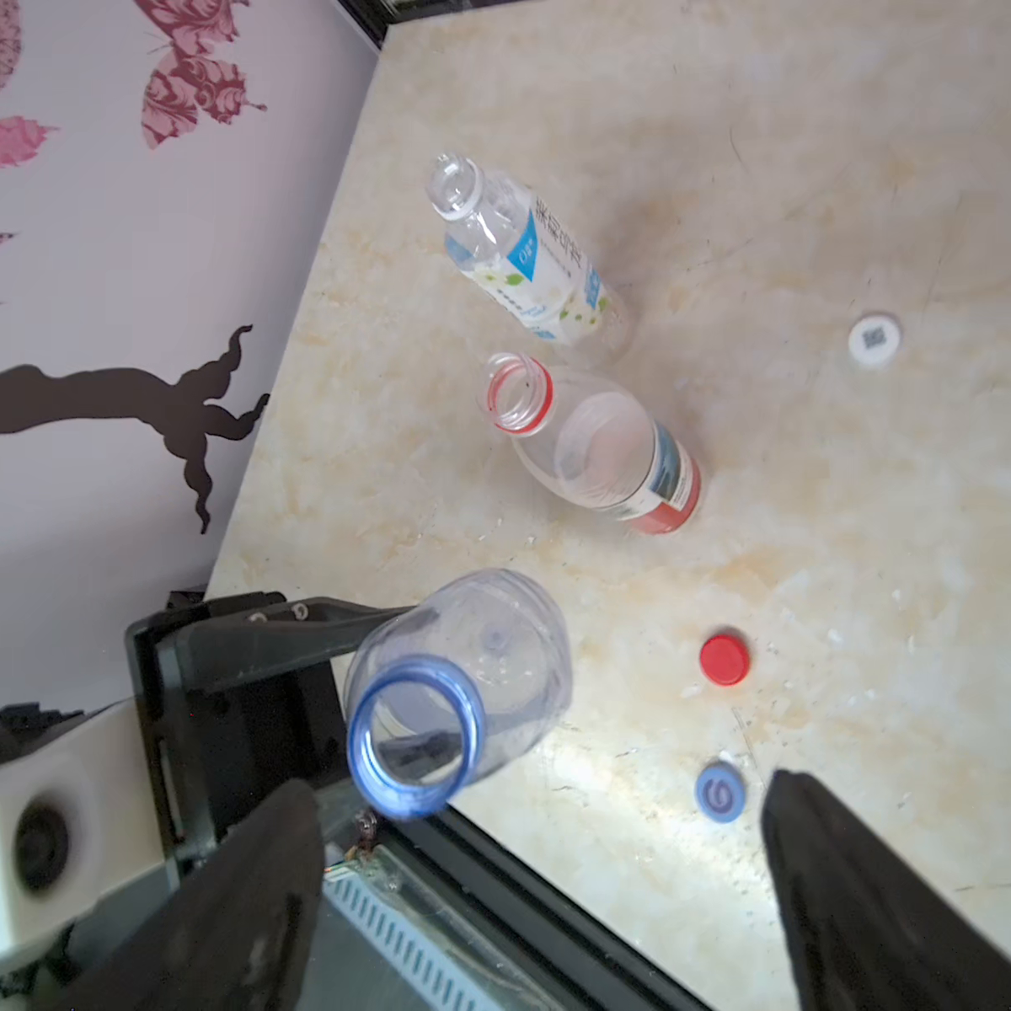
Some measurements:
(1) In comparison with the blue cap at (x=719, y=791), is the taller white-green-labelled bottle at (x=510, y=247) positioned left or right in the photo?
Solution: Left
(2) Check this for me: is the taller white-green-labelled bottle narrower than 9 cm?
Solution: Yes
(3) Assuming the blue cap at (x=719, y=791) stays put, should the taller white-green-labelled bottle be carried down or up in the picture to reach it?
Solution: Down
